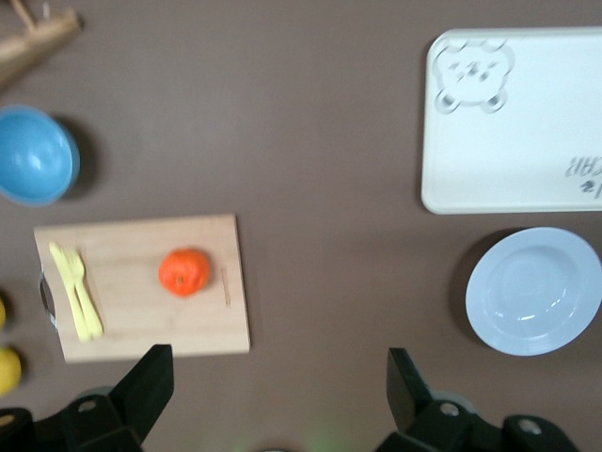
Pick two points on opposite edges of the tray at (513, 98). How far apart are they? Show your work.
Real size ~ 27.0 cm
Opposite edges: (511, 29), (511, 211)
Size in pixels = 211 - 29 = 182 px
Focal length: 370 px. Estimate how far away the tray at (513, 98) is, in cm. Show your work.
Depth = focal length * real size / size in pixels = 370 * 27.0 / 182 = 54.9 cm
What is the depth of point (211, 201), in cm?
58.8
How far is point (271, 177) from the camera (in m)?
0.579
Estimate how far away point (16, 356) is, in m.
0.642
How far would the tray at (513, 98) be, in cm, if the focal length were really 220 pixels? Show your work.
Depth = focal length * real size / size in pixels = 220 * 27.0 / 182 = 32.6 cm
